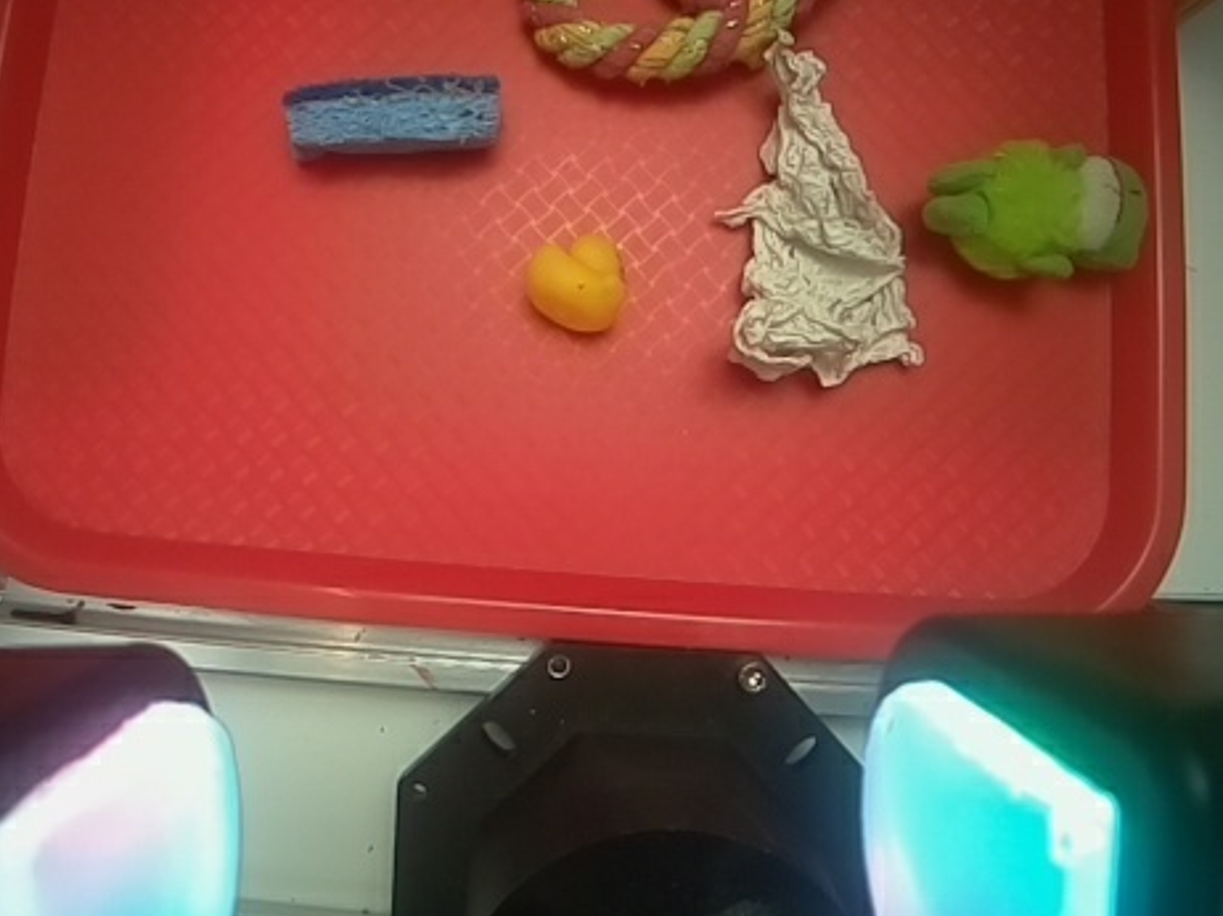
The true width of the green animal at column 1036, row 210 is forty-four millimetres.
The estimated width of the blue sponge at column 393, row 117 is twenty-five millimetres.
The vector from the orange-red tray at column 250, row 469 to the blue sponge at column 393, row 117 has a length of one hundred twenty-seven millimetres.
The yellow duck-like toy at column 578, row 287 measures thirty-two millimetres across.
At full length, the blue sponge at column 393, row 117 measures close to seventy millimetres.
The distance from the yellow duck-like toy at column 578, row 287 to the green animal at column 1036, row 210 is one hundred forty-five millimetres.
